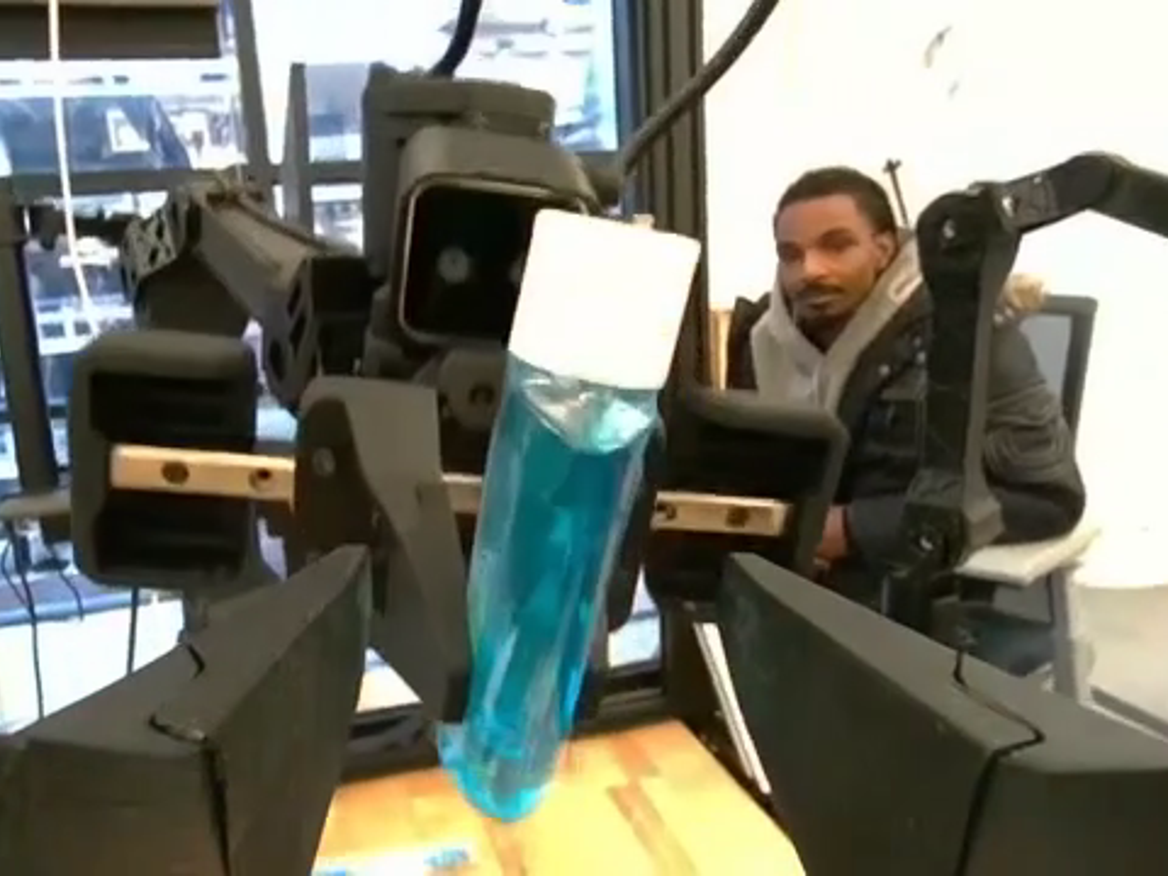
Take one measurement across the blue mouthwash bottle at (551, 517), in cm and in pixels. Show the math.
Actual span ≈ 2.0 cm
Endpoints: (483, 501), (622, 535)
Apparent span = sqrt((622 - 483)^2 + (535 - 501)^2) = 143 px
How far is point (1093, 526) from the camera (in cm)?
120.5
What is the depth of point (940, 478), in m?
0.698
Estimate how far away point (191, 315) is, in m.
0.512
